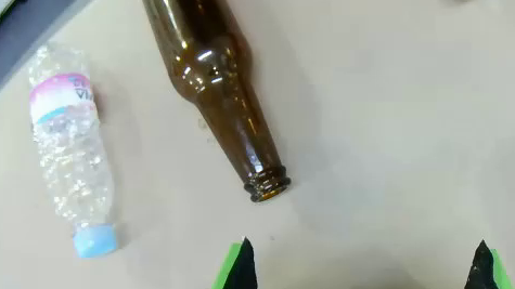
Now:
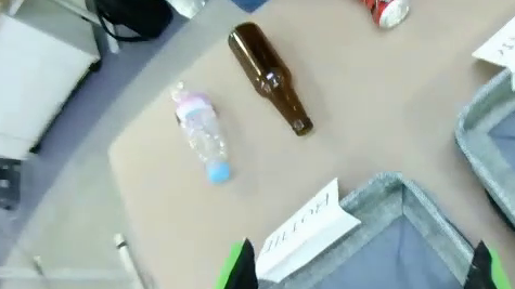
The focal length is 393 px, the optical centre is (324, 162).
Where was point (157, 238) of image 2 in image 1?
out of view
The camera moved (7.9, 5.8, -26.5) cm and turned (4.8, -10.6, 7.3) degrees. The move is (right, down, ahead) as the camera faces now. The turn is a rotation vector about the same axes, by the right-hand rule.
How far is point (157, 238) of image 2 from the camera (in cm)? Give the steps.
Same point in image 1: out of view, so can't triangulate
Depth ≈ 52.8 cm
